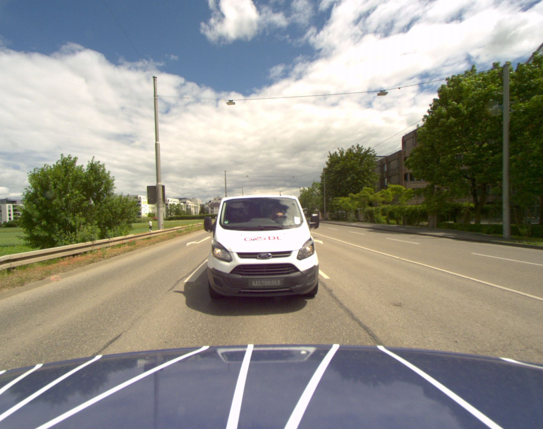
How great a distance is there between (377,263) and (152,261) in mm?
7759

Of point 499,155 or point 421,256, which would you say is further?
point 499,155

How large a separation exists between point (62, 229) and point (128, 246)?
328 centimetres

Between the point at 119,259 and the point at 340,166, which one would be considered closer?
the point at 119,259

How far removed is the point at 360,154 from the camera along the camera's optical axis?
49.8 meters

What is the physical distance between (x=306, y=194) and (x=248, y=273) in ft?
225

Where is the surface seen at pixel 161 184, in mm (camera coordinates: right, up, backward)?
(-7359, 1939, -16151)

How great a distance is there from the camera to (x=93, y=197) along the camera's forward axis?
29.6ft

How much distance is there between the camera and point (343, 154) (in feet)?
164

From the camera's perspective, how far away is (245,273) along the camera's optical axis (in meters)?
3.73

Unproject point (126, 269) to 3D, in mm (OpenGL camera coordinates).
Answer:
(-4668, -1761, -7697)

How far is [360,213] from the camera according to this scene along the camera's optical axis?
1712 inches

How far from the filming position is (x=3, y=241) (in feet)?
91.6

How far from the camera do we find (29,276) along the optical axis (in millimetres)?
5842

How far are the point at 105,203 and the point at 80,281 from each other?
11.9 feet

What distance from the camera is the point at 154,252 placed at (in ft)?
36.6

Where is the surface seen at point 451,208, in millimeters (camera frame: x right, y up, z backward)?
(16652, 529, -25246)

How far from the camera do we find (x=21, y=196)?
23.6ft

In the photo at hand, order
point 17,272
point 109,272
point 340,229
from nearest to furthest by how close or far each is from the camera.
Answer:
point 17,272
point 109,272
point 340,229

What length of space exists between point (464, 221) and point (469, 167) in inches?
327

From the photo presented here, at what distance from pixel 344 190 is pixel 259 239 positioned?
4650 centimetres

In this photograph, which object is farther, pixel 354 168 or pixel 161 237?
pixel 354 168

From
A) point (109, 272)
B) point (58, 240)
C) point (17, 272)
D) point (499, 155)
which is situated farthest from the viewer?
point (499, 155)
